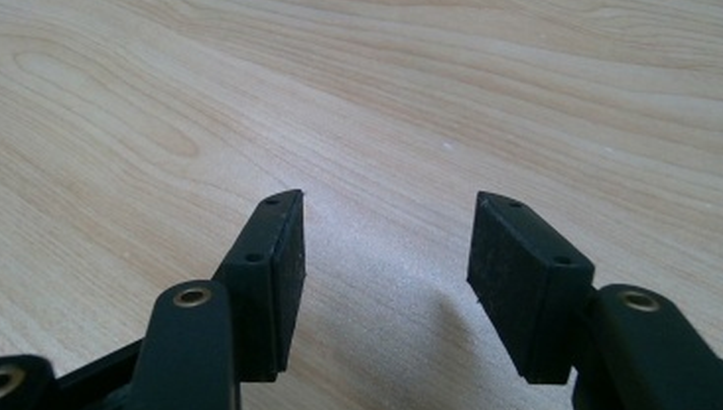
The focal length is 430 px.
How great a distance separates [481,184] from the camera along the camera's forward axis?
0.141m

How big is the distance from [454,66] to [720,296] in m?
0.115

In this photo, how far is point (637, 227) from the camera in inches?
5.19

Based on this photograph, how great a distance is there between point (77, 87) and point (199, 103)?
0.051m

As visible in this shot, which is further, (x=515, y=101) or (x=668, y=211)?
(x=515, y=101)

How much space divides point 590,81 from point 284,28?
127 millimetres

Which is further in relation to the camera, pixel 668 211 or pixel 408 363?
pixel 668 211

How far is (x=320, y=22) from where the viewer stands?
188mm

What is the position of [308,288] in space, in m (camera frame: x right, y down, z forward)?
(-0.015, 0.024, 0.121)

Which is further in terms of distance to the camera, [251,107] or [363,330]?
[251,107]

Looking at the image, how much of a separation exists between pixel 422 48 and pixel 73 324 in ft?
0.513

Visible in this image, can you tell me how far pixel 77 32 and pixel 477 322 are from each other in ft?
0.660

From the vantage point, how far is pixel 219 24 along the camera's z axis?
18.7 centimetres

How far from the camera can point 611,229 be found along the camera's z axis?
0.132 metres

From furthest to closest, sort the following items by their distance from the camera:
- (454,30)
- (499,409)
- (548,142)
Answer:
(454,30)
(548,142)
(499,409)

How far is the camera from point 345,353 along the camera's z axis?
0.111m

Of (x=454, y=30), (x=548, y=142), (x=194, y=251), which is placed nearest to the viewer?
(x=194, y=251)

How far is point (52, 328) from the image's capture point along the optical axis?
11.4 centimetres

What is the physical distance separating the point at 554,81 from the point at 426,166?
6.8 centimetres

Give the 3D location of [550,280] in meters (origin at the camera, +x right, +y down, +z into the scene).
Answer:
(0.031, 0.013, 0.071)

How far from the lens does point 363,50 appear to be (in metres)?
0.178

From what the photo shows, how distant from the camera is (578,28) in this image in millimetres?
186

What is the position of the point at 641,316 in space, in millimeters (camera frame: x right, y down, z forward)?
(41, 16, 63)
